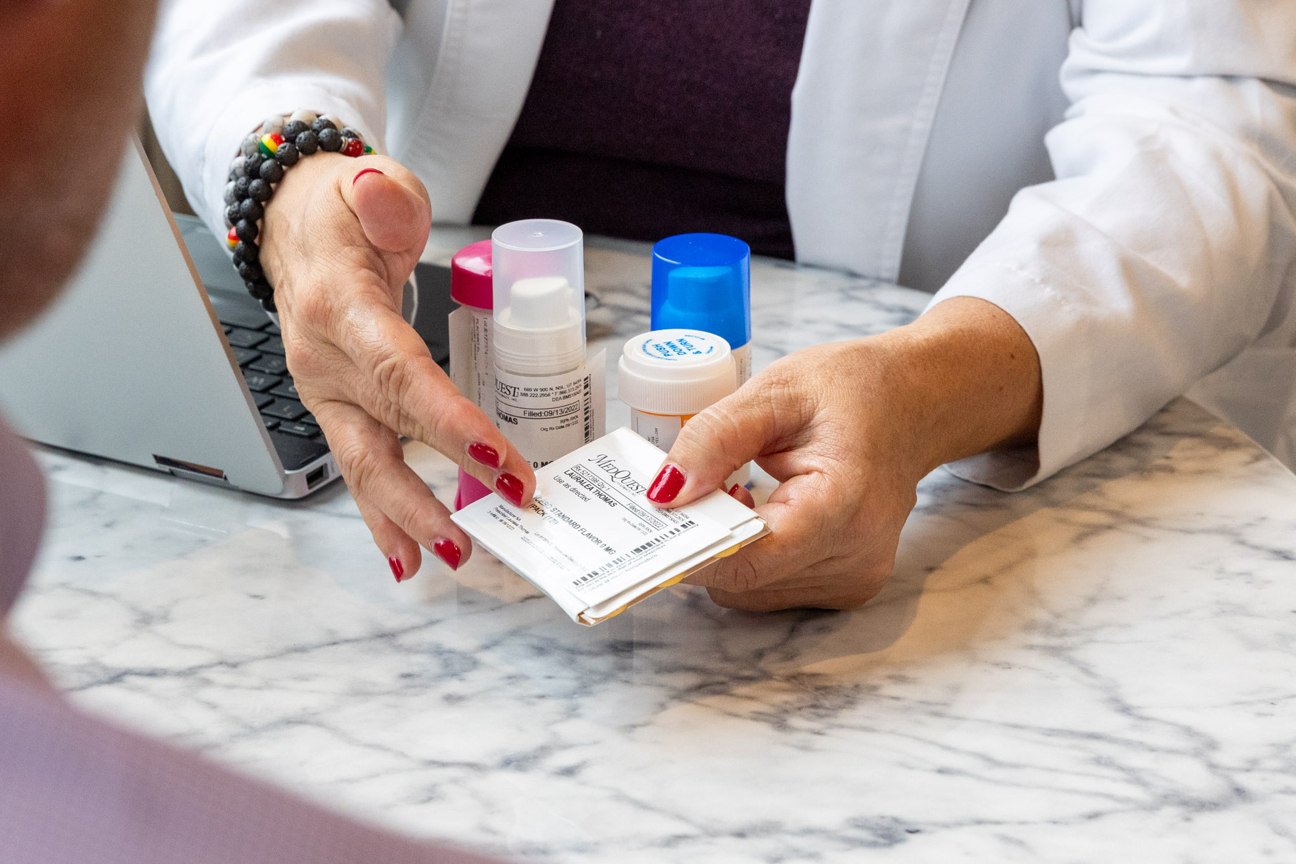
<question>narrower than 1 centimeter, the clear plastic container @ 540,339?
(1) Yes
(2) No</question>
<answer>(2) No</answer>
